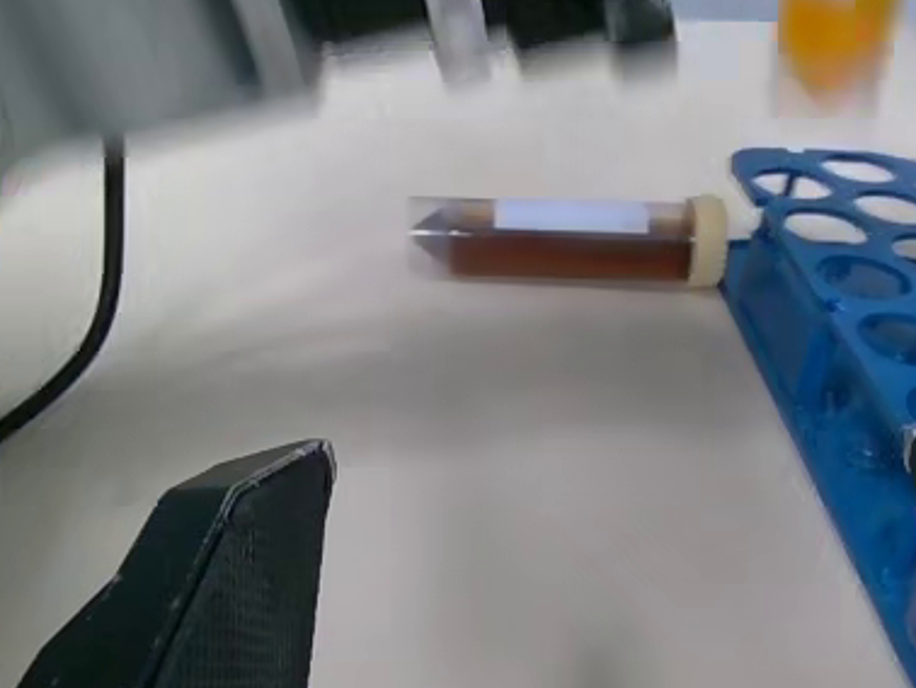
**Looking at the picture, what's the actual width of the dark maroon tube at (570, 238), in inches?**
1.1 inches.

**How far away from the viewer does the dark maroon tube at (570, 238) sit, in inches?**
13.1 inches.

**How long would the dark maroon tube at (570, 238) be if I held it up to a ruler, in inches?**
4.2 inches.

